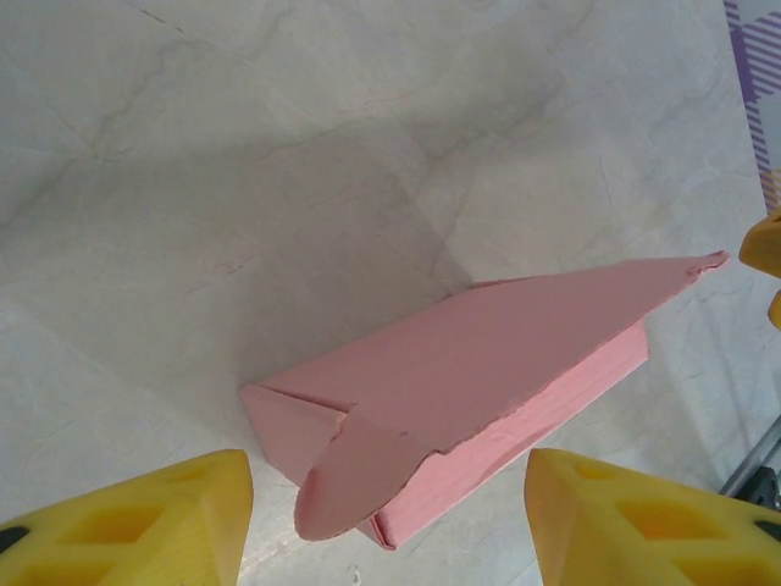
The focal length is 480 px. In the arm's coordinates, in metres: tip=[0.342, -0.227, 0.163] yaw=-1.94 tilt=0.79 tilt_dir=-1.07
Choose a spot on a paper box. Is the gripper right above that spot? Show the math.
Paper box: pixel (386, 427)
Where the gripper would land: (211, 408)
Offset right in the image: about 0.014 m
Offset up in the image: about 0.005 m, ignoring height (the point only appears below the landing spot because of the viewpoint)
Image right, in the arm's axes = (cos(yaw), sin(yaw)) = (cos(-1.94), sin(-1.94)) = (-0.361, -0.933)
Image up, in the arm's axes = (-sin(yaw), cos(yaw)) = (0.933, -0.361)
Move = offset right * image right + offset up * image up = 0.014 * (-0.361, -0.933) + 0.005 * (0.933, -0.361) = (0.000, -0.015) m
Target = tip + move = (0.342, -0.227) + (0.000, -0.015) = (0.342, -0.242) m
Distance to move = sqrt(0.000^2 + (-0.015)^2) = 0.015 m
Lined up (within 0.02 m)? 0.015 < 0.02, so yes
